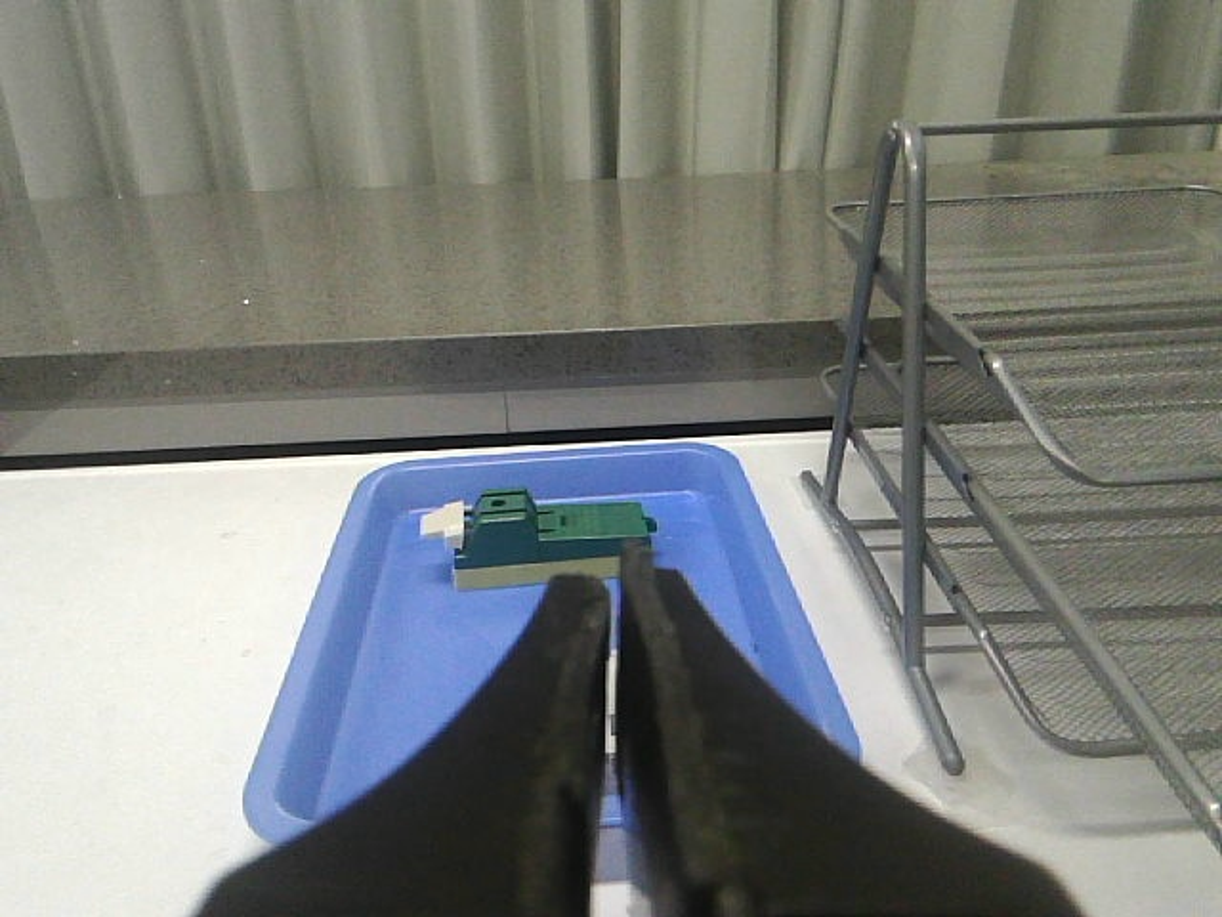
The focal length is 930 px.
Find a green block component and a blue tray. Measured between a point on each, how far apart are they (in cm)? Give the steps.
Green block component: at (531, 543), depth ≈ 55.1 cm
Blue tray: at (396, 648), depth ≈ 51.4 cm
Difference across the image ≈ 8.8 cm
Depth difference = 55.1 - 51.4 = 3.7 cm
Straight-line distance = √(difference across the image² + depth difference²) = √(8.8² + 3.7²) = 9.5 cm
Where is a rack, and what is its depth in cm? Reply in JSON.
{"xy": [1117, 266], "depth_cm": 59.1}
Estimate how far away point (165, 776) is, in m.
0.443
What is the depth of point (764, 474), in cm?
68.4
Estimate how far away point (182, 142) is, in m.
1.205
